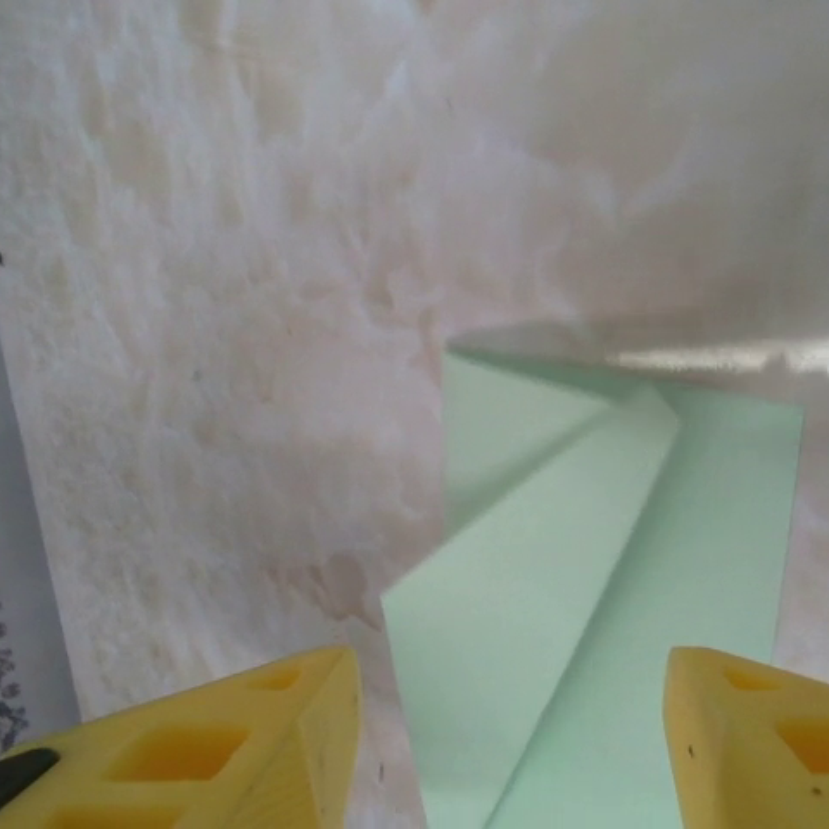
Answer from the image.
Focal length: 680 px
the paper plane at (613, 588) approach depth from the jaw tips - 2.1 inches
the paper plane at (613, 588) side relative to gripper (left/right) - Right
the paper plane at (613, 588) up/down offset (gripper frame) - Down: 1.1 inches
